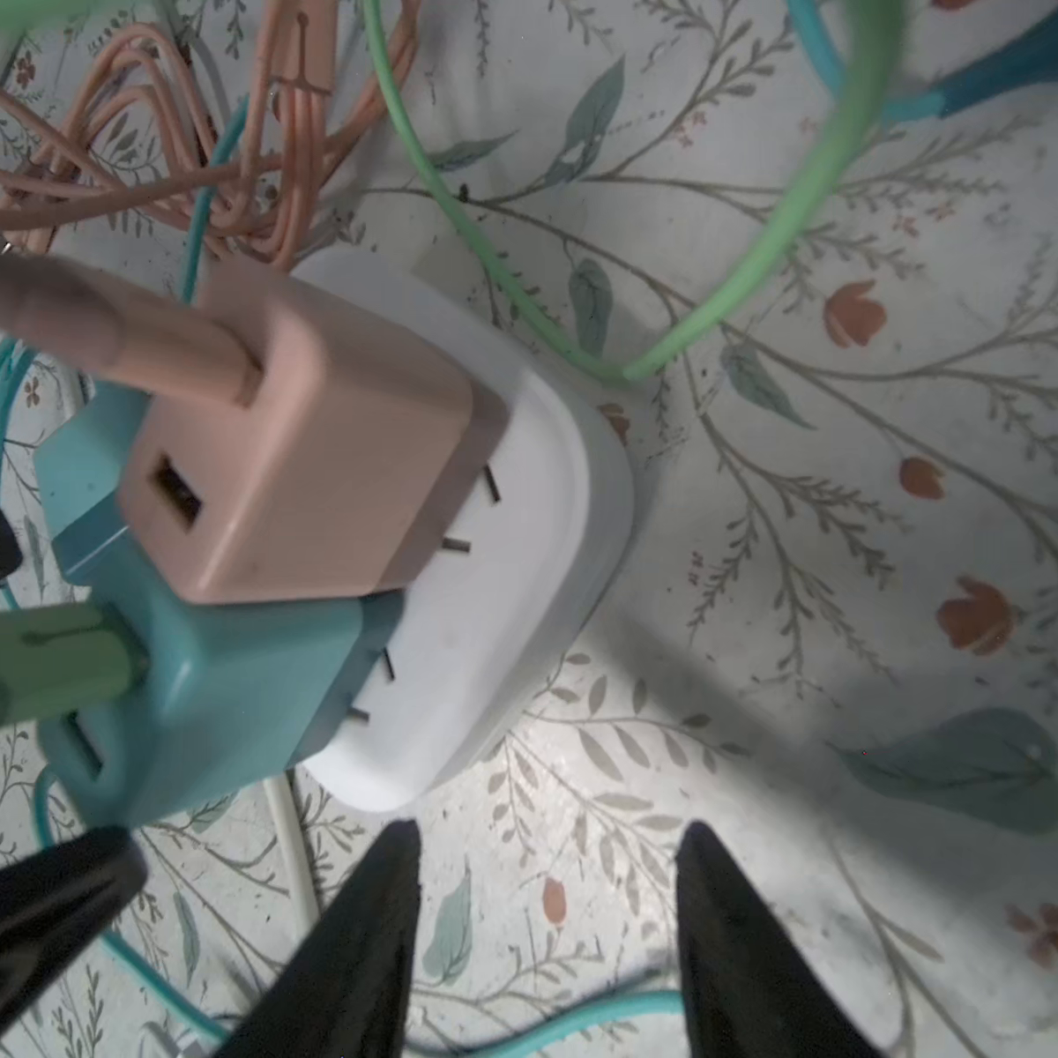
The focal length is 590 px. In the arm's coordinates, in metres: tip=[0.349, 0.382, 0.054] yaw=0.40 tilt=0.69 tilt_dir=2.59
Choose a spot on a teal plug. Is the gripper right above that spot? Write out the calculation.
Teal plug: at (240, 699)
Going straight down, the gripper lands at: (624, 772)
Error right in the picture ≈ -0.039 m
Error up in the picture ≈ 0.024 m
Picture right, in the arm's axes = (cos(yaw), sin(yaw)) = (cos(0.40), sin(0.40)) = (0.921, 0.389)
Picture up, in the arm's axes = (-sin(yaw), cos(yaw)) = (-0.389, 0.921)
Move = error right × picture right + error up × picture up = -0.039 × (0.921, 0.389) + 0.024 × (-0.389, 0.921) = (-0.045, 0.007) m
Target = tip + move = (0.349, 0.382) + (-0.045, 0.007) = (0.304, 0.389) m
Distance to move = √((-0.045)² + 0.007²) = 0.046 m
Lined up (within 0.02 m)? 0.046 ≥ 0.02, so no
